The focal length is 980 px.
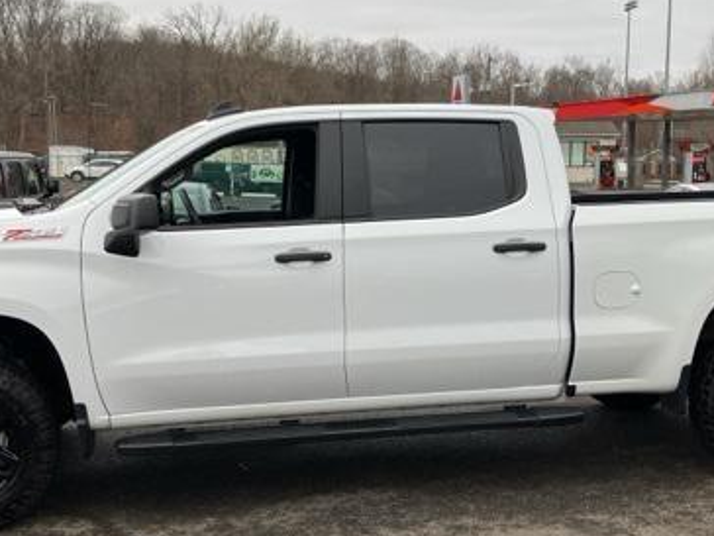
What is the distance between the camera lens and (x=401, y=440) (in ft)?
20.5

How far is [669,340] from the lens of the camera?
510 centimetres

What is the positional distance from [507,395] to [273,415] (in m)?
1.20

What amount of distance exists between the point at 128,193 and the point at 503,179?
186 centimetres

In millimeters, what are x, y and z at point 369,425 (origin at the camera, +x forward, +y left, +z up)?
(4832, -64, -777)

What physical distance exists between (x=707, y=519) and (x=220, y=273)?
8.73 feet

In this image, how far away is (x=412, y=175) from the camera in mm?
4916

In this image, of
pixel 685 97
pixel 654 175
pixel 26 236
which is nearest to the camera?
pixel 26 236

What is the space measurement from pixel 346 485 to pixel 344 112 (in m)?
2.02

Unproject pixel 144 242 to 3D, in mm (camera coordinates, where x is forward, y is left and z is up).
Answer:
(4580, 993, 119)

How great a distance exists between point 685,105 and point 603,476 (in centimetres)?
2649

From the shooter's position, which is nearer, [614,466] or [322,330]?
[322,330]

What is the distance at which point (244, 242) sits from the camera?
465cm

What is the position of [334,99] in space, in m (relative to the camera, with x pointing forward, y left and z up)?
(78.62, 1.80, 13.57)

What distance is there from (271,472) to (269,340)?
1.22m

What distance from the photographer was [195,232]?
4.65 meters

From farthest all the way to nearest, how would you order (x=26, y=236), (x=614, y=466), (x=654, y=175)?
(x=654, y=175), (x=614, y=466), (x=26, y=236)

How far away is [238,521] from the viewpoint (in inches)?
190

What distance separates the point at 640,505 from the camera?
499 cm

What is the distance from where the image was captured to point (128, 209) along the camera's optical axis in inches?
173

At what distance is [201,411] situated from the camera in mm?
4720

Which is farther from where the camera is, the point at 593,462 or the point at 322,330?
the point at 593,462
